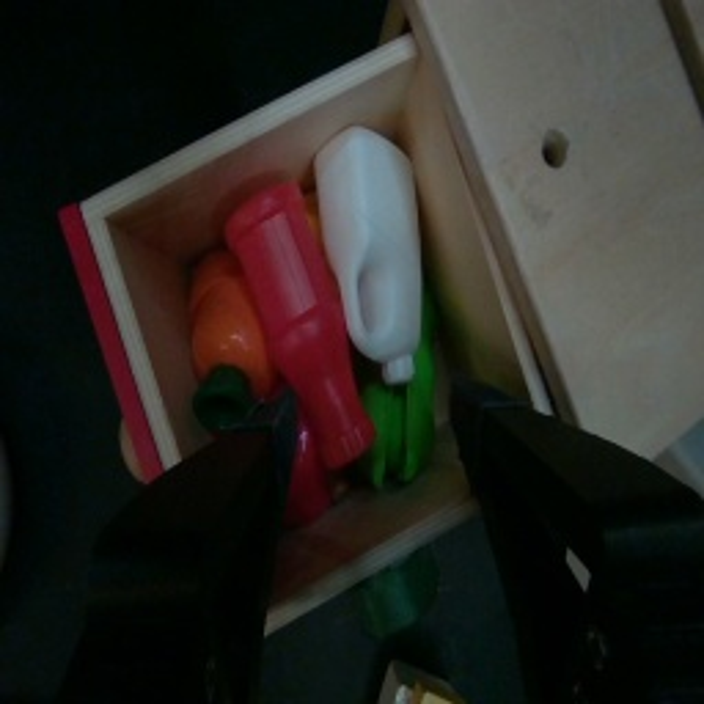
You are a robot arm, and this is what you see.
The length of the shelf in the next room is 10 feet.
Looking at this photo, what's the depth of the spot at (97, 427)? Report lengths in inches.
7.9
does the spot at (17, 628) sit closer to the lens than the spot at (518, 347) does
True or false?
false
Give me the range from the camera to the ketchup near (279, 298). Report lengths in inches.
5.7
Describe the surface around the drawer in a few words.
A dark, dimly lit surface.
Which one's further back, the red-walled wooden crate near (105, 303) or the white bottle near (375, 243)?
white bottle
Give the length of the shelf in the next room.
The shelf in the next room is 10 feet long.
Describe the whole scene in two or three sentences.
A dimly lit view looks down into an open wooden drawer with a red front, holding plastic toy food items in red, white, orange and green. Two black gripper fingers reach in from the bottom of the view. A light wooden panel with a round hole is at the upper right.
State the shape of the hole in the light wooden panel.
The hole is round.
